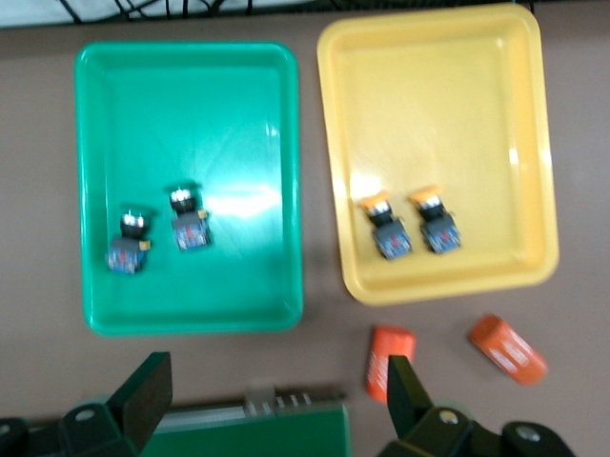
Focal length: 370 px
depth of point (370, 189):
45.6cm
point (308, 198) camera range:
45.3cm
point-to-point distance point (298, 376)–point (370, 189):
24.8cm
point (439, 341) z-depth:
46.7cm
point (298, 376) observed depth:
45.8cm
point (21, 283) depth (from camera):
43.9cm
point (70, 298) depth value:
44.2cm
point (466, 276) distance to camera:
45.2cm
